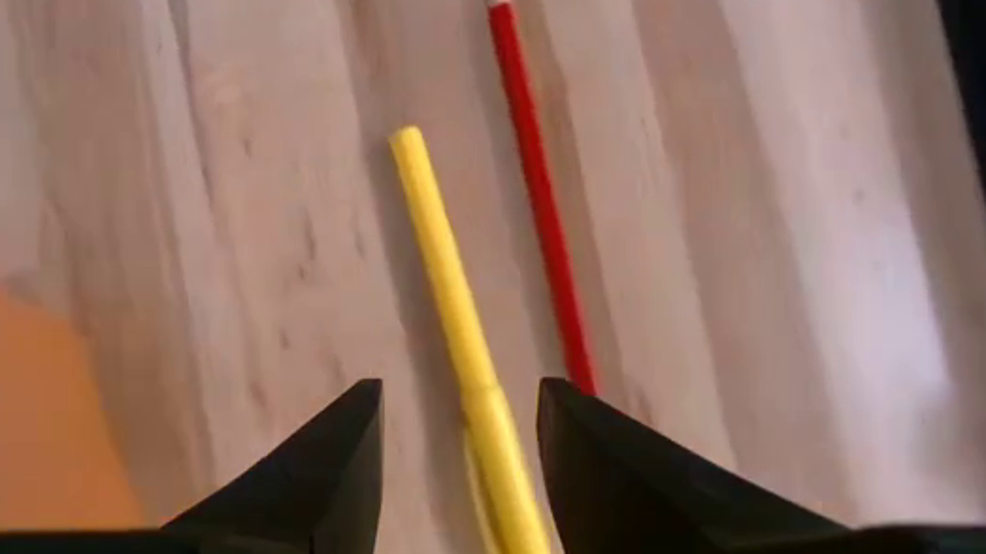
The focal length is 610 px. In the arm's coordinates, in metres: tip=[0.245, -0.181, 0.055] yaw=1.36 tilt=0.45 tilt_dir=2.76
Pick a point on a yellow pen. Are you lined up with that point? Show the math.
Yellow pen: pixel (479, 385)
Where the gripper would land: (428, 381)
Gap right in the picture ≈ 0.013 m
Gap up in the picture ≈ 0.000 m
Picture right, in the arm's axes = (cos(yaw), sin(yaw)) = (cos(1.36), sin(1.36)) = (0.209, 0.978)
Picture up, in the arm's axes = (-sin(yaw), cos(yaw)) = (-0.978, 0.209)
Move = gap right × picture right + gap up × picture up = 0.013 × (0.209, 0.978) + 0.000 × (-0.978, 0.209) = (0.003, 0.013) m
Goal = tip + move = (0.245, -0.181) + (0.003, 0.013) = (0.248, -0.168) m
Length of the move = √(0.003² + 0.013²) = 0.013 m
Lined up (within 0.02 m)? 0.013 < 0.02, so yes
